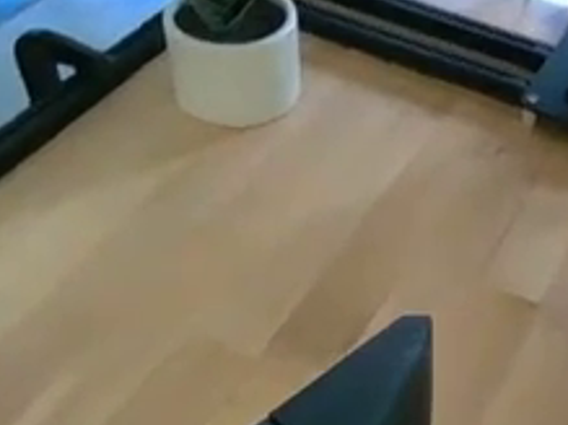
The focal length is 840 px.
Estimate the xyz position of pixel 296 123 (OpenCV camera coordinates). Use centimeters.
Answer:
(1.4, -7.2, 69.0)

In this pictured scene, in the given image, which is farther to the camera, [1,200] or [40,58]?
[40,58]

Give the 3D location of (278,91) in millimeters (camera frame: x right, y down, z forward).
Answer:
(-1, -94, 678)

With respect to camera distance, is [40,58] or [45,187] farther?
[40,58]

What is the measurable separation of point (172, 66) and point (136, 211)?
0.131 meters

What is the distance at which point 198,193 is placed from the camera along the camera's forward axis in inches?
25.05

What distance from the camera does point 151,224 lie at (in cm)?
61.7

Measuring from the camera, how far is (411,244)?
0.588 m

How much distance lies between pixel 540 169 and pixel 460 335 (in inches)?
7.00

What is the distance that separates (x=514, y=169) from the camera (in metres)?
0.637

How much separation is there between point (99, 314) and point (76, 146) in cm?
16.6

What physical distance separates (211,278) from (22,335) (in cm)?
11.6

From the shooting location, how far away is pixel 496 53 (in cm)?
73.2

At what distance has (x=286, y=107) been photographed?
2.284ft

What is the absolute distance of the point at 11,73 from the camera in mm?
2250

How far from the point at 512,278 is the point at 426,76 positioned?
236 mm

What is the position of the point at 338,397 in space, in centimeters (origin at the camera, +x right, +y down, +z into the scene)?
(0.5, 1.8, 8.2)

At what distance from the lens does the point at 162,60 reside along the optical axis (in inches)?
29.72

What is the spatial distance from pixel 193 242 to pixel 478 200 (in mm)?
206

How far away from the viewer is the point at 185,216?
622 millimetres
